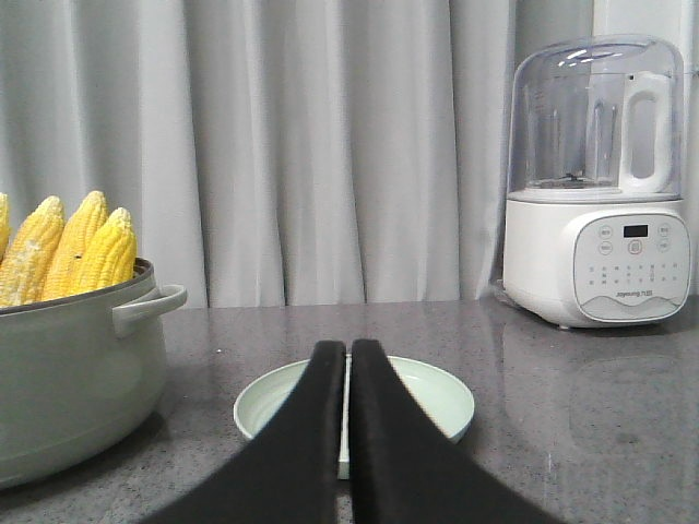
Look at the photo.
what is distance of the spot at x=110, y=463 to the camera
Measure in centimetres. 42.2
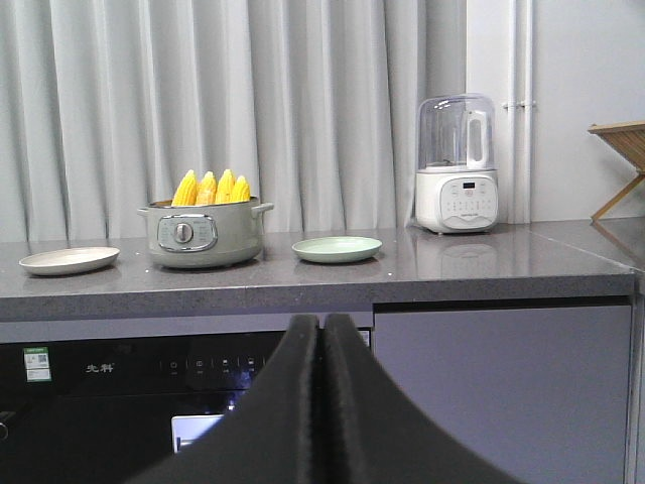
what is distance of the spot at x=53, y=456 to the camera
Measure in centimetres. 91.7
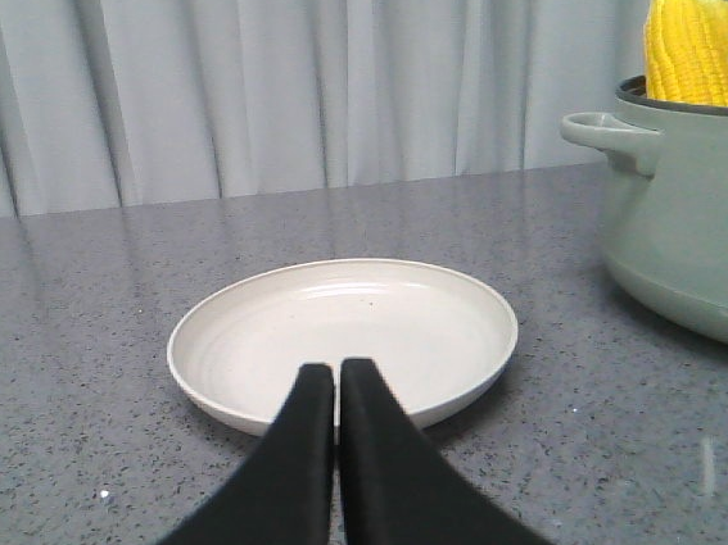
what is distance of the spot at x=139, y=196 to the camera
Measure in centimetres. 75.6
